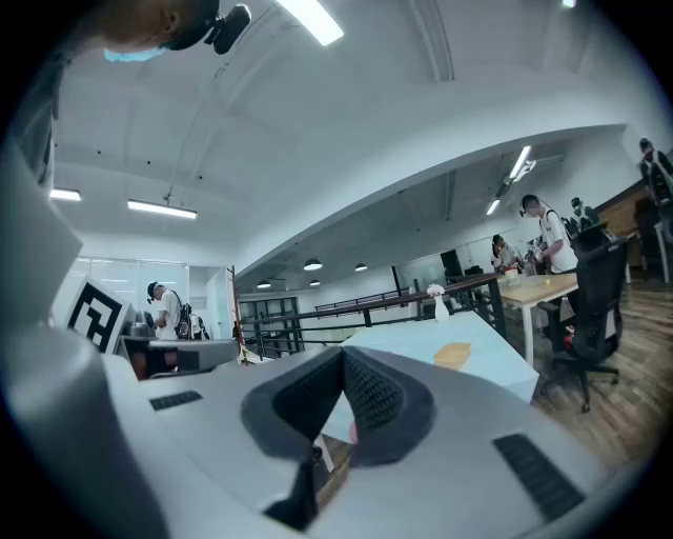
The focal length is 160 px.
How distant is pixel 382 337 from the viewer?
1099 mm

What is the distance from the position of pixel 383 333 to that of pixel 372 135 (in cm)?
227.6

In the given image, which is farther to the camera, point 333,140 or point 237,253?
point 237,253

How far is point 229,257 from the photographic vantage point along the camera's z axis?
337.4 centimetres

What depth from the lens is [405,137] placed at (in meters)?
1.45

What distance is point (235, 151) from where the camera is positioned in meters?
1.97

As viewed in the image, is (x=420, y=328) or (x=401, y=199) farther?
(x=401, y=199)

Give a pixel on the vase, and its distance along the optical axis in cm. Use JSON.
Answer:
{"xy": [439, 304], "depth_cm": 106.2}

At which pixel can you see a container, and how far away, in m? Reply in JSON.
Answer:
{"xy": [452, 355], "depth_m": 0.533}

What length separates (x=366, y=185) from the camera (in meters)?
1.66

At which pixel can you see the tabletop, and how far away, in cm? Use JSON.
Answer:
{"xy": [422, 342], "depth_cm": 79.2}

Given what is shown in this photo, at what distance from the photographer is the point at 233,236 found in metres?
3.49

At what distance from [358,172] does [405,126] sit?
0.82 meters

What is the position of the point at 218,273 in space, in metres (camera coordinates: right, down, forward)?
(-3.190, 0.159, 3.448)

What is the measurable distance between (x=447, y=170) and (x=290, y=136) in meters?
2.31

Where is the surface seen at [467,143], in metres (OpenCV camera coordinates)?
(1.215, -1.206, 1.072)

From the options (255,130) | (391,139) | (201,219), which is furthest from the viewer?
(201,219)

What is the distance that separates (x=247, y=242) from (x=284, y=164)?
1.79m

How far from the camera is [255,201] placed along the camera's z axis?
9.975 feet

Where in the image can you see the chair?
(588,304)

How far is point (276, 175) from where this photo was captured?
2.64 meters
